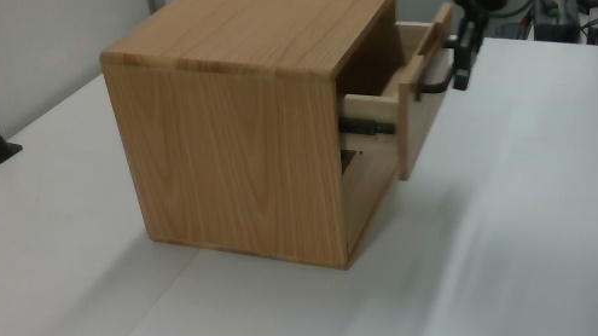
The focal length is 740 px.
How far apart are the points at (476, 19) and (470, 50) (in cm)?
4.0
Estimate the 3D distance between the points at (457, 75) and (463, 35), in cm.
8.4
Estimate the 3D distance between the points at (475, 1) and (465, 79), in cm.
12.8
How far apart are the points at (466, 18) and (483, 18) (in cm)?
5.0
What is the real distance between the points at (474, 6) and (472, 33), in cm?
3.6
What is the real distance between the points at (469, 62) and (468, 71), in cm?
4.4
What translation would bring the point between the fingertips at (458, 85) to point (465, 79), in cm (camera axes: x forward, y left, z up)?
-1.6, -0.8, 0.5
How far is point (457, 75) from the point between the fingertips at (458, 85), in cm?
2.5
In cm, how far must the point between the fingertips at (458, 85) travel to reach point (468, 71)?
3.0
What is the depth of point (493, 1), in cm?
96.8
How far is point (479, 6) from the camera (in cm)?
97.1
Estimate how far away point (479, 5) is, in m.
0.970
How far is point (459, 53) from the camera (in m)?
1.003
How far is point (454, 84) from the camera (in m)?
1.071
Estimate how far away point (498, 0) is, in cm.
97.0
